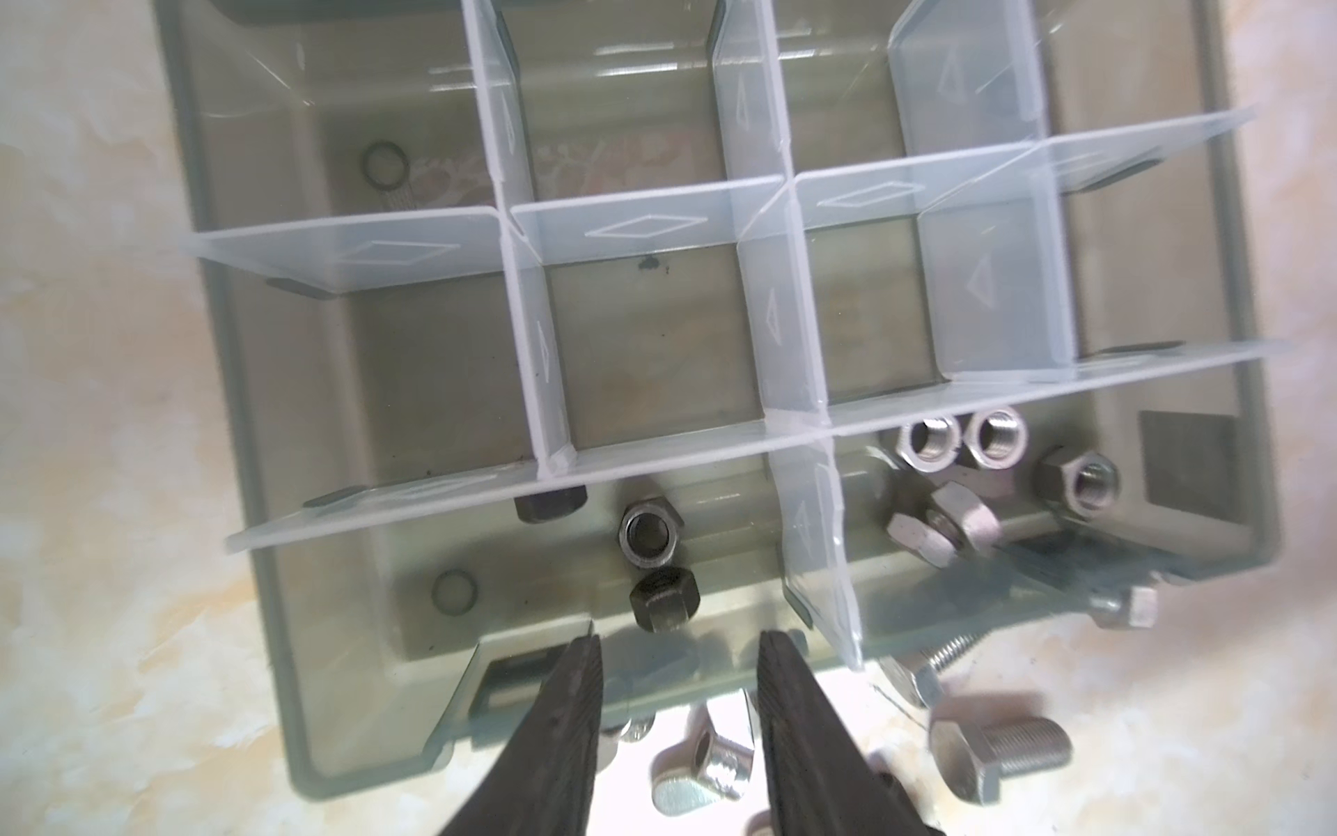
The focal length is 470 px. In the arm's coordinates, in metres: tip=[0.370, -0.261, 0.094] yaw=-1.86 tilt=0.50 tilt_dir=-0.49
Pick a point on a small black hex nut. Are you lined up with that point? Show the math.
Small black hex nut: at (666, 596)
Spot straight below the gripper: (651, 567)
Error right in the picture ≈ 0.004 m
Error up in the picture ≈ -0.008 m
Picture right, in the arm's axes = (cos(yaw), sin(yaw)) = (cos(-1.86), sin(-1.86)) = (-0.285, -0.958)
Picture up, in the arm's axes = (-sin(yaw), cos(yaw)) = (0.958, -0.285)
Move = error right * picture right + error up * picture up = 0.004 * (-0.285, -0.958) + (-0.008) * (0.958, -0.285) = (-0.009, -0.002) m
Goal = tip + move = (0.370, -0.261) + (-0.009, -0.002) = (0.361, -0.263) m
Length of the move = sqrt((-0.009)^2 + (-0.002)^2) = 0.009 m
Lined up (within 0.02 m)? 0.009 < 0.02, so yes
